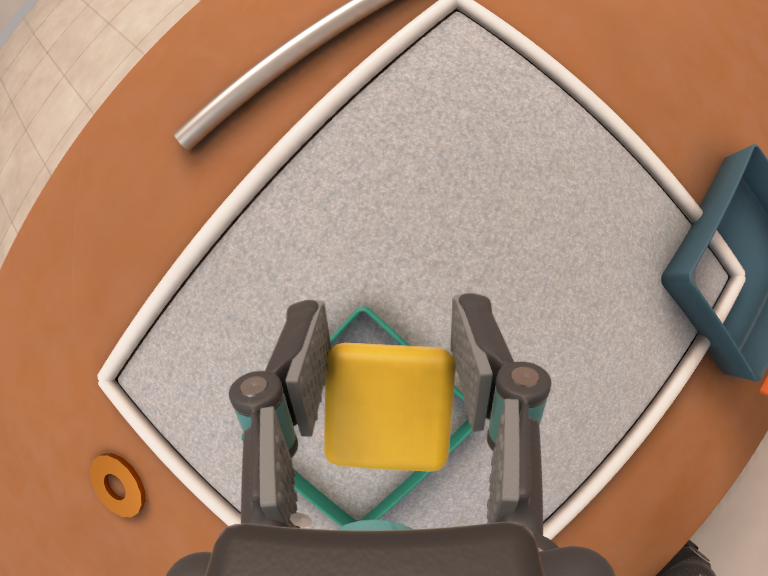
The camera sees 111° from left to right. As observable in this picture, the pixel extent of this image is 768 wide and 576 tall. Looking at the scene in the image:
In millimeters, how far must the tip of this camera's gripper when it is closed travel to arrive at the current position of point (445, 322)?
159

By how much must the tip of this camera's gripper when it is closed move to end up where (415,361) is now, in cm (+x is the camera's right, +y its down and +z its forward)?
(0.9, 0.6, 0.3)

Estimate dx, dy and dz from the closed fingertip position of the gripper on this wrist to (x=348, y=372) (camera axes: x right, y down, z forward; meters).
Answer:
(-0.015, 0.010, 0.004)

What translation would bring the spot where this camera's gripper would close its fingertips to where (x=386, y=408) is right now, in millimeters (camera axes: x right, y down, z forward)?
(-1, 23, 3)

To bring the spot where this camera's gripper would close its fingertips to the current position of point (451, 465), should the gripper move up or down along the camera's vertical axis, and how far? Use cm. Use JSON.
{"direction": "down", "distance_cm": 11.7}

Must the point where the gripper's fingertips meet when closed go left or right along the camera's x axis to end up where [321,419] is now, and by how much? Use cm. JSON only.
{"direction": "left", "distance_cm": 5.0}

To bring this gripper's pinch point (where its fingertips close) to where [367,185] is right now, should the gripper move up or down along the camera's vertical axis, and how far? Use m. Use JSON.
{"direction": "up", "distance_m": 0.098}

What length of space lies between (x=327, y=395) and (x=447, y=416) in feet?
0.146

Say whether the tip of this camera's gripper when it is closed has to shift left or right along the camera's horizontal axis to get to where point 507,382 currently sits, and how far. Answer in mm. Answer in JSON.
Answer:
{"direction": "right", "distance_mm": 30}

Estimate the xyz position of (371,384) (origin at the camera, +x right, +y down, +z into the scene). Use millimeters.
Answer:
(-4, 34, 138)

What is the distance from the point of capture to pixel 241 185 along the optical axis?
0.290 m

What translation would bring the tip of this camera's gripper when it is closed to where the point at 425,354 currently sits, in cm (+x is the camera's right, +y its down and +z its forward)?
(1.3, 0.3, 0.5)

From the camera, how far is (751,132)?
0.289m

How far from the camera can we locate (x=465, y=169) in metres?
0.291

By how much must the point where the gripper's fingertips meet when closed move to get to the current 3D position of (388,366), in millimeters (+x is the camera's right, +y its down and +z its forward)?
(0, 7, 3)

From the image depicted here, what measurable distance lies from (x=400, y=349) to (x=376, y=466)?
0.149ft

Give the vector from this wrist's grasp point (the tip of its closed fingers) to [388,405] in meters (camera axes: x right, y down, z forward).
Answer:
(0.000, 0.022, 0.003)

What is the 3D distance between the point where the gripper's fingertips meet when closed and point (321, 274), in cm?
16.8

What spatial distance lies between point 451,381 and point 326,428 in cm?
4.9

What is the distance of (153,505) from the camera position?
30.3 cm
